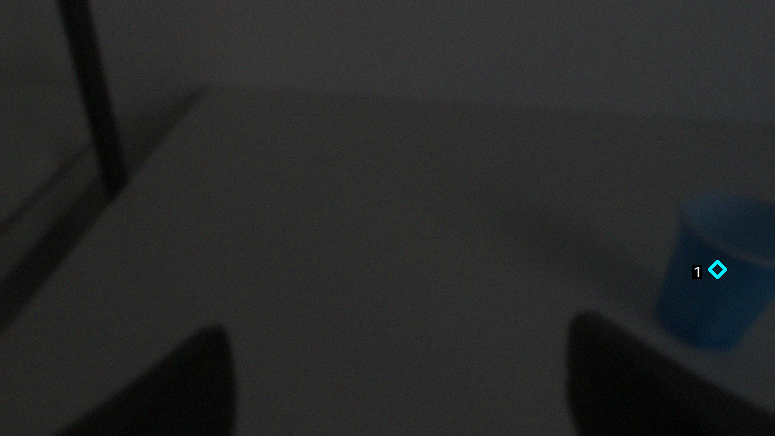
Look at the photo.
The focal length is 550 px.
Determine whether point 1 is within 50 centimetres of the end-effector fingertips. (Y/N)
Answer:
Y
